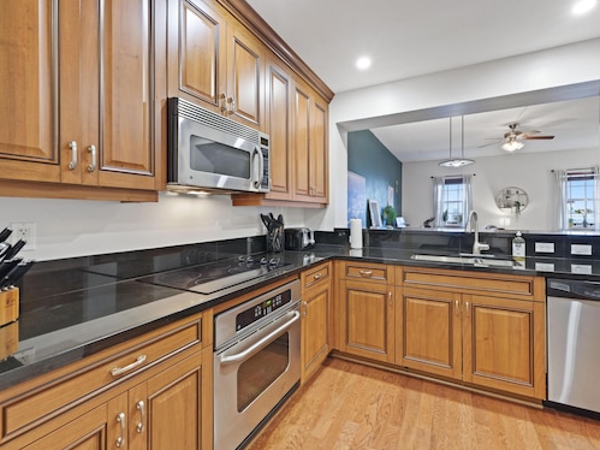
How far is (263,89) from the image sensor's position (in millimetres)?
2077

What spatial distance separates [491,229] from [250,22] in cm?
278

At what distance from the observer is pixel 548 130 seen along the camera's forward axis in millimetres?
4908

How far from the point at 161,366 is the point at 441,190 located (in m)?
7.19

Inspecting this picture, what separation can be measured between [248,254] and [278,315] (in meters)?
0.83

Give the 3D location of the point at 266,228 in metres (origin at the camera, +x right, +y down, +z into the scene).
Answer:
(-0.29, 0.02, 2.70)

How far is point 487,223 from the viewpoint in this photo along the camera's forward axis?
674cm

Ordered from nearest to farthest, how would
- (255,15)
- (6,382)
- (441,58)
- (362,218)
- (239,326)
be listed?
(6,382) → (239,326) → (255,15) → (441,58) → (362,218)

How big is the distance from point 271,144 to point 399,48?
3.93ft

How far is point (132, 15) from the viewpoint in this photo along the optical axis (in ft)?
4.18

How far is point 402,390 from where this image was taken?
2170 millimetres

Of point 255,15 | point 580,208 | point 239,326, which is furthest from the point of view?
point 580,208

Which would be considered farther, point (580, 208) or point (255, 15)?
point (580, 208)

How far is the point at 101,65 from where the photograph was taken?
1170mm

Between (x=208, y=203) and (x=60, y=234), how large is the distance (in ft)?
2.90

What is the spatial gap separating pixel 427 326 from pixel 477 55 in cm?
208

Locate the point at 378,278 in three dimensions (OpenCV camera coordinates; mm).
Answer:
(610, 411, 2366)

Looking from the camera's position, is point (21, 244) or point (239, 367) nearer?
point (21, 244)

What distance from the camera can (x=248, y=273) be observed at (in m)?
1.79

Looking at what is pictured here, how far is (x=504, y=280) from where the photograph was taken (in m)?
1.94

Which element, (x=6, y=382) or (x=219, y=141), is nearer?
(x=6, y=382)

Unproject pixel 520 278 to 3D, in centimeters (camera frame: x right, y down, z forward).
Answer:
(140, 34, 190)

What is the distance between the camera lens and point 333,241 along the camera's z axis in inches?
125
